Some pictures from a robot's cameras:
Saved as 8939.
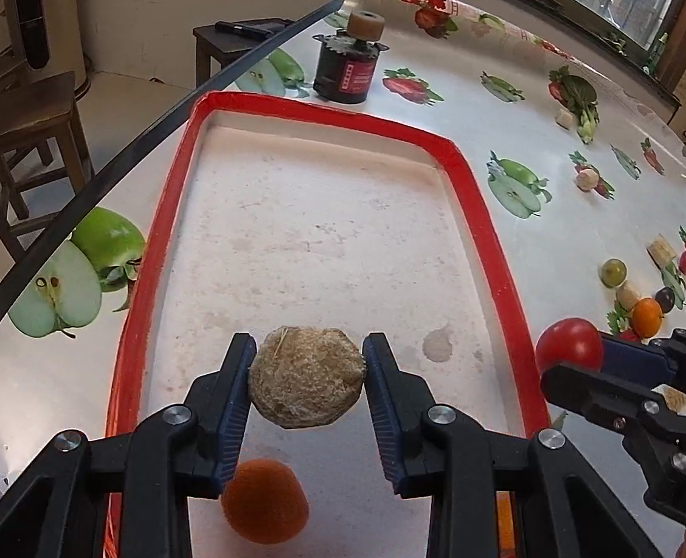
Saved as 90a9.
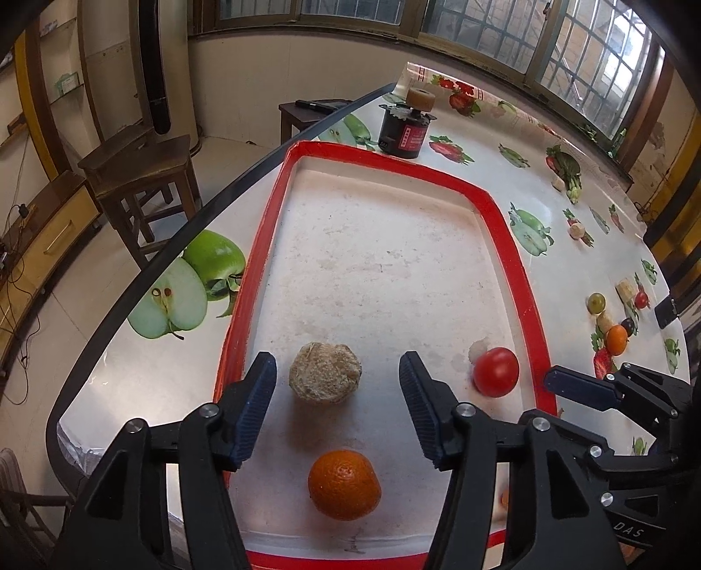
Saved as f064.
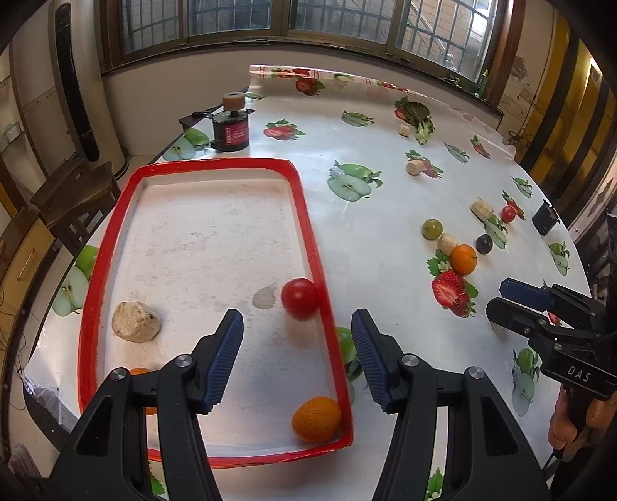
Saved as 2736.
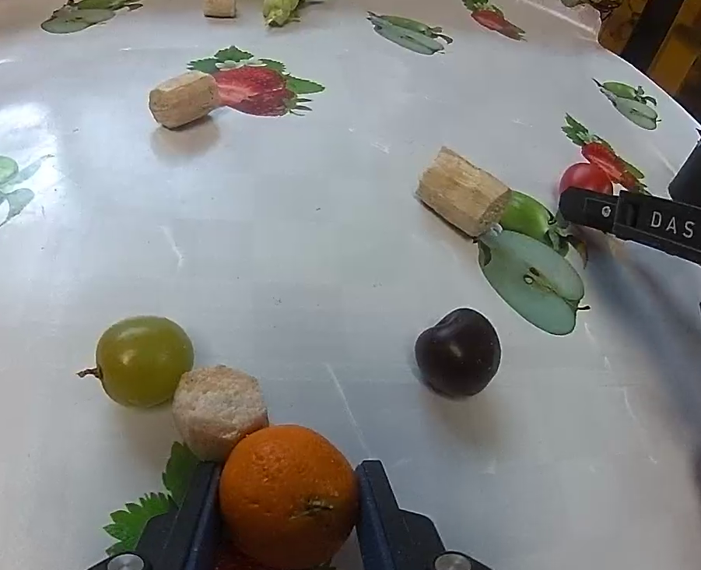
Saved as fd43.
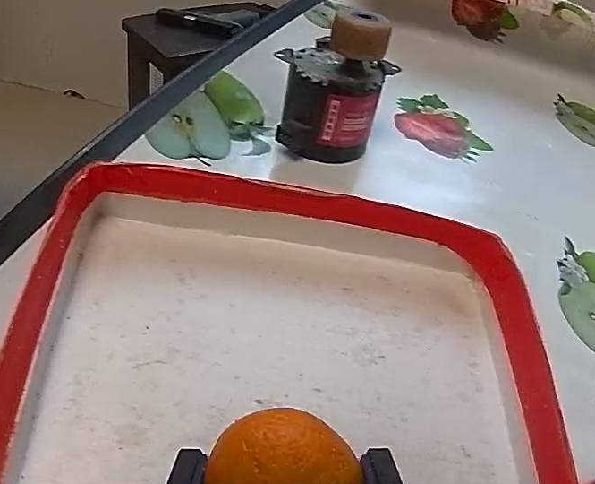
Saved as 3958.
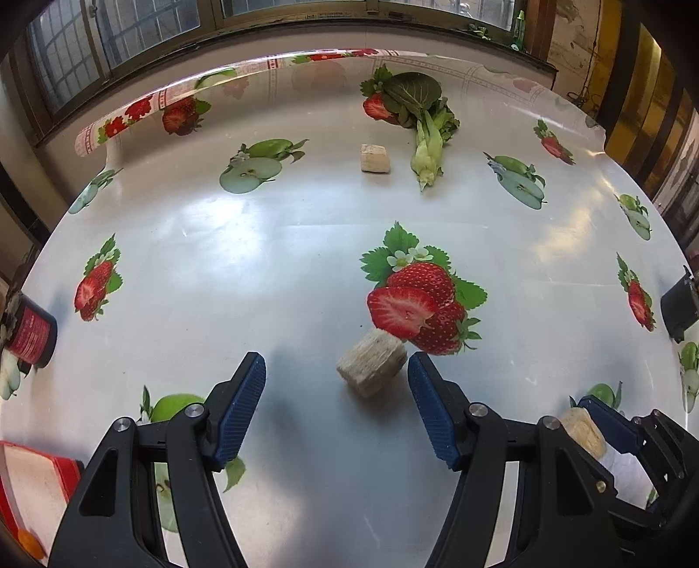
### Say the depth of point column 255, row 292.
16.0cm

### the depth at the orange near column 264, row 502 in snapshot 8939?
11.5cm

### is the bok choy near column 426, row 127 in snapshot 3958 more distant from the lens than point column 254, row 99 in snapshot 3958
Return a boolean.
false

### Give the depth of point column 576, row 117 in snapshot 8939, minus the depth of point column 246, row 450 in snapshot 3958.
40.5cm

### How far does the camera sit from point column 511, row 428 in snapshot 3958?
6.6cm

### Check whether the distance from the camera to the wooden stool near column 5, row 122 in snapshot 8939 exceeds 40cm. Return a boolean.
true

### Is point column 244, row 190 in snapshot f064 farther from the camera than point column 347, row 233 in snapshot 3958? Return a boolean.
true

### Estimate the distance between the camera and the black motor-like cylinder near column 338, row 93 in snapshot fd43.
30.9cm

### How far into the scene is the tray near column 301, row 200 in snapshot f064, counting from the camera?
24.7cm

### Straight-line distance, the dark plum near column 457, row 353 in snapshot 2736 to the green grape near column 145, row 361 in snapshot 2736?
9.1cm

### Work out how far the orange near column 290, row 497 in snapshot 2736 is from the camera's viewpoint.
9.6cm

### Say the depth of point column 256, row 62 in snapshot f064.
101.6cm

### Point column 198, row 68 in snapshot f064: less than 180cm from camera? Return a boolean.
true

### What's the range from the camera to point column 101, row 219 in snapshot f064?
22.4cm

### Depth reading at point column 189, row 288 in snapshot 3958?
16.3cm

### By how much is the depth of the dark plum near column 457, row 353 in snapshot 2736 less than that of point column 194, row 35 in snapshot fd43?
98.9cm

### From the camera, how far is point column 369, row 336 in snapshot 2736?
16.3cm

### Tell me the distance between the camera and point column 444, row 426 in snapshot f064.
14.0cm

